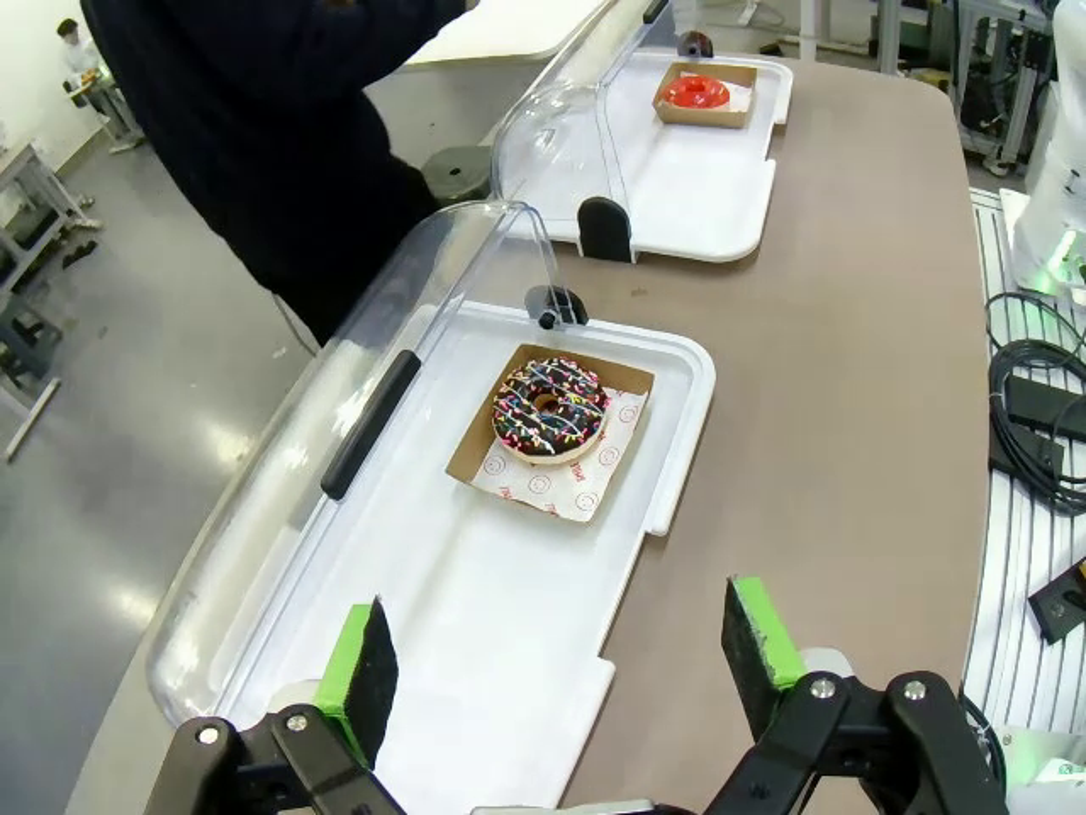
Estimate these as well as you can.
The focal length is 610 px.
Does the sprinkled donut at (x=552, y=403) stretch wider than 18 cm? no
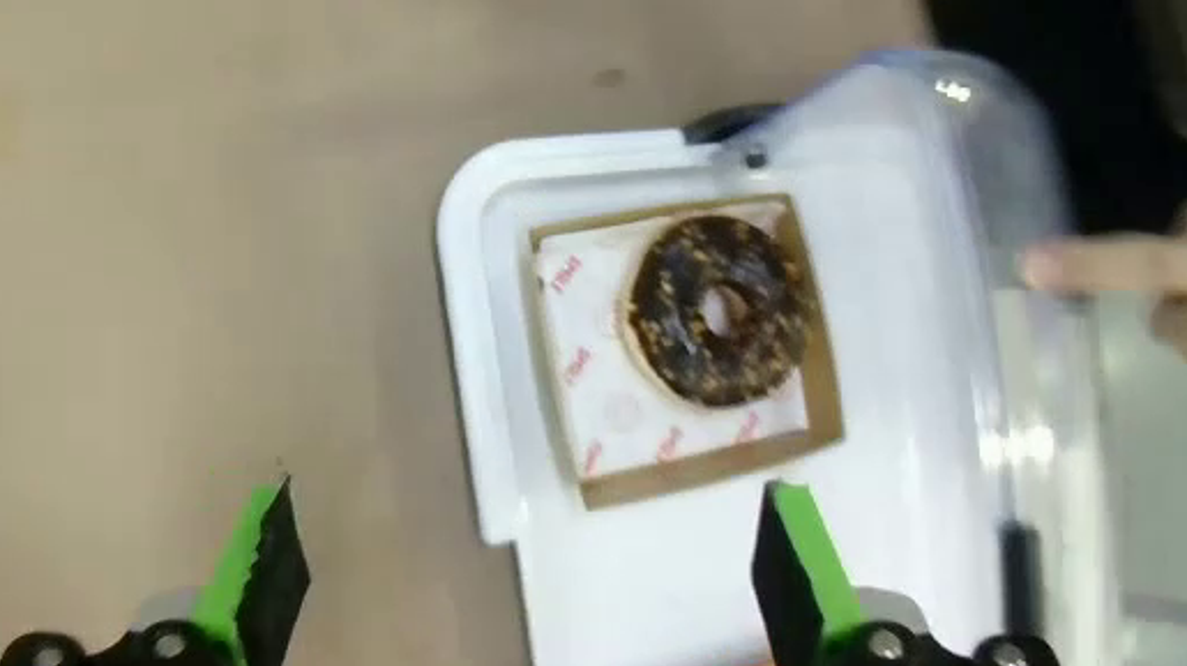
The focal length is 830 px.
Does the donut at (x=706, y=259) stretch wider than 20 cm? no
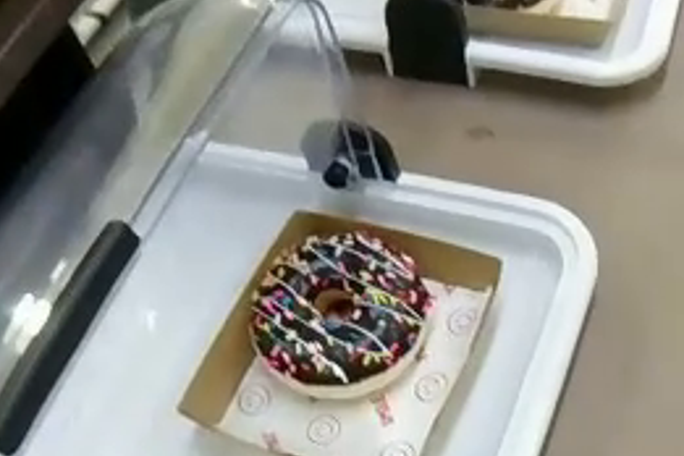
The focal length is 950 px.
Does the chocolate donut at (x=342, y=305) stretch wider than 20 cm? no
